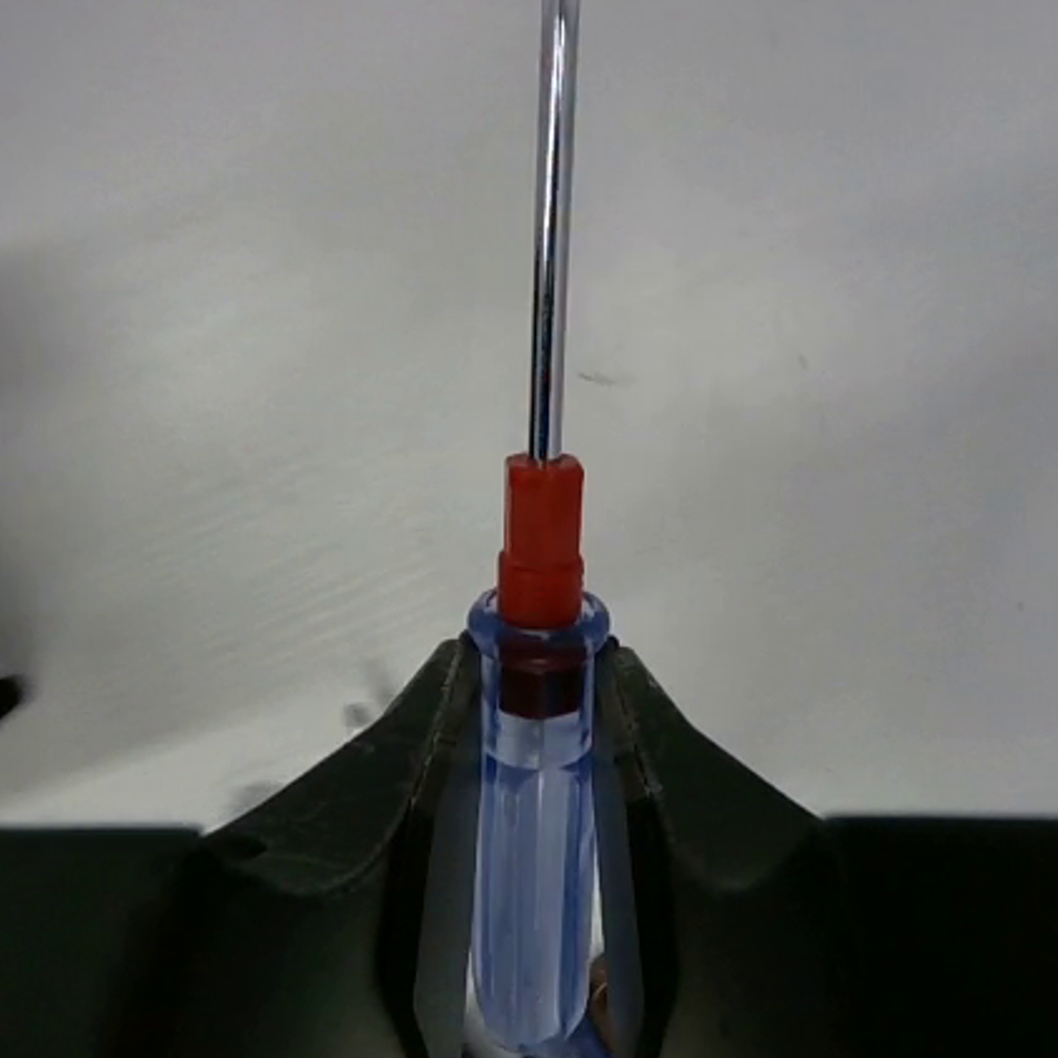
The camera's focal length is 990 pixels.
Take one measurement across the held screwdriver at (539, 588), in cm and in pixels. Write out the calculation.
Actual span ≈ 19.3 cm
Edge pixels: (539, 81), (539, 1049)
Span in pixels = 1049 - 81 = 968 px
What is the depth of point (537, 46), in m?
0.21
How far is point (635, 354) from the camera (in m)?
0.23
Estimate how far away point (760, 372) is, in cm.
22.9
